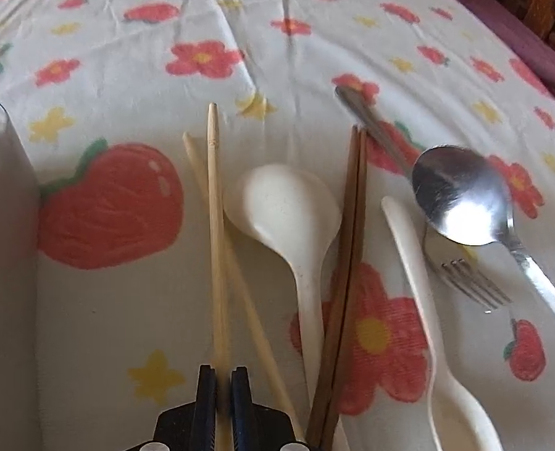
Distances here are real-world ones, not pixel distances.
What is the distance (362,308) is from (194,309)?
73 mm

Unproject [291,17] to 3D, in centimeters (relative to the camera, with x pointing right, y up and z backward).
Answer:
(1.9, 19.3, -31.5)

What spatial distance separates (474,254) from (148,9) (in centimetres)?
32.5

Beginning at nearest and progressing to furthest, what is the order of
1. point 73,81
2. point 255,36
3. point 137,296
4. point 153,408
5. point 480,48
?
point 153,408 → point 137,296 → point 73,81 → point 255,36 → point 480,48

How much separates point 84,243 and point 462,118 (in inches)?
10.94

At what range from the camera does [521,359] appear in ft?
0.54

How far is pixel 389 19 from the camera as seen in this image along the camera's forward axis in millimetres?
361

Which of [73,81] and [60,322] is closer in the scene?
[60,322]

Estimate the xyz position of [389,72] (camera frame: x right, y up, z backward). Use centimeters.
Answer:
(9.3, 12.6, -28.5)

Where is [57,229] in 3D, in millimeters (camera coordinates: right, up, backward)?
(-104, 1, -159)

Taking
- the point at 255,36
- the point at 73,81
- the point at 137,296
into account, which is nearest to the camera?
the point at 137,296

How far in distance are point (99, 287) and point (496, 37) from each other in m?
0.58

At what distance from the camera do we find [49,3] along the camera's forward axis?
11.95 inches

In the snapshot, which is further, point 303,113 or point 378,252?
point 303,113

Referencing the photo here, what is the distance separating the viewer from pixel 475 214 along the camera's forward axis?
148mm

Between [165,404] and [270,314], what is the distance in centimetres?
5.6

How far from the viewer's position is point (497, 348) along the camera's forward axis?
16.5cm

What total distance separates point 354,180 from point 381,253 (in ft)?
0.14

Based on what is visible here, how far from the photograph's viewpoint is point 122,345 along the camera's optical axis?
0.14 m

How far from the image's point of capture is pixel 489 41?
416 millimetres

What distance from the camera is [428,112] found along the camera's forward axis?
10.36 inches

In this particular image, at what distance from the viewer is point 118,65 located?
0.24m
